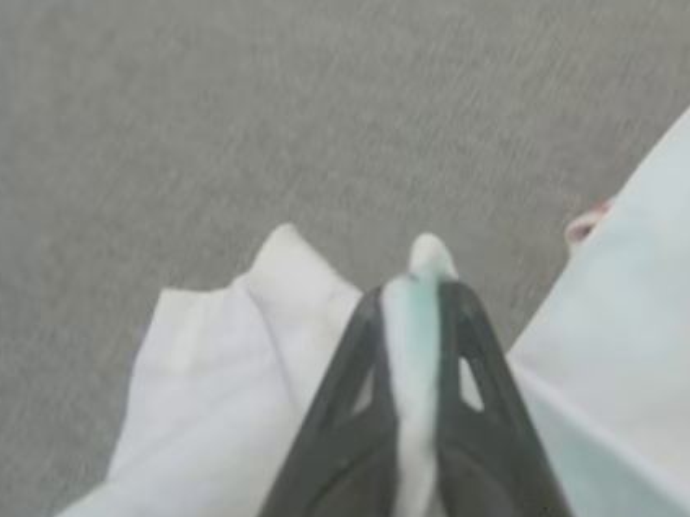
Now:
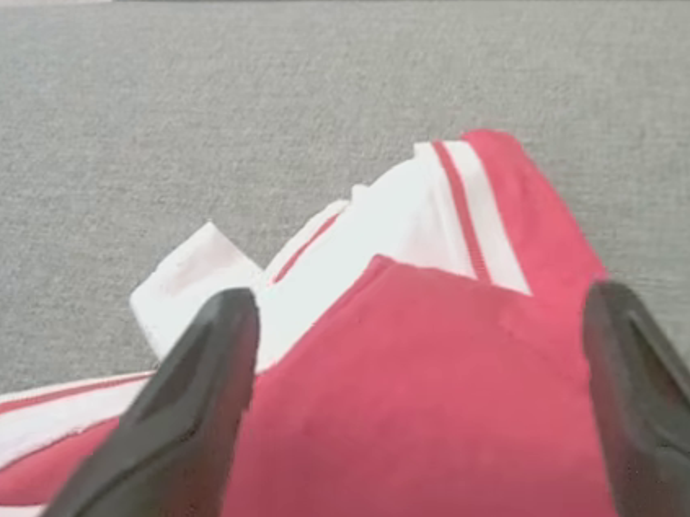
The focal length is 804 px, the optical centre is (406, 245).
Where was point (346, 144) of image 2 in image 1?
out of view
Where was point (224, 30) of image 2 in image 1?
out of view
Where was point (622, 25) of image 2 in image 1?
out of view
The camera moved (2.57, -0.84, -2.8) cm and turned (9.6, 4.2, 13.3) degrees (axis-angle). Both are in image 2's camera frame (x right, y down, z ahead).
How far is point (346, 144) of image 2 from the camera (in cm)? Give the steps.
Match in image 1: out of view, so can't triangulate
Estimated depth ≈ 25.6 cm
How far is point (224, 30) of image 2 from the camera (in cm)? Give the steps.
Match in image 1: out of view, so can't triangulate
Estimated depth ≈ 32.7 cm
